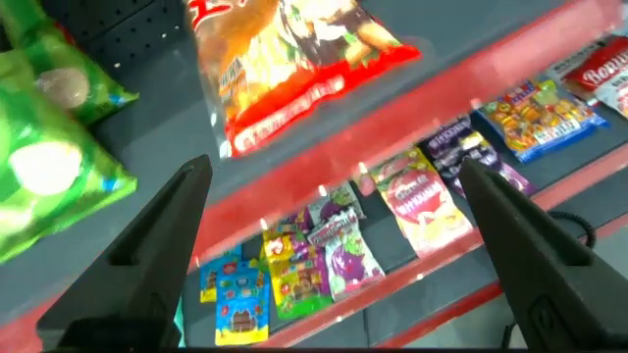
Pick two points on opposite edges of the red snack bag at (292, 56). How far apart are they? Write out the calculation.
Actual size ≈ 15.6 cm
Edges: (206, 79), (388, 31)
Size in the image = √((388 − 206)² + (79 − 31)²) = 188 px
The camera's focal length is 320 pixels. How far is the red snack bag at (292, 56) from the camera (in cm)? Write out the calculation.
Distance from the camera = focal length × actual size / size in the image = 320 × 15.6 / 188 = 26.6 cm
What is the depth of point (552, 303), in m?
0.079
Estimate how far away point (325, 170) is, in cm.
26.5
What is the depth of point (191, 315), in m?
0.681
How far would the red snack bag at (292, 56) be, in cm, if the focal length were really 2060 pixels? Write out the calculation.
Distance from the camera = focal length × actual size / size in the image = 2060 × 15.6 / 188 = 170.9 cm
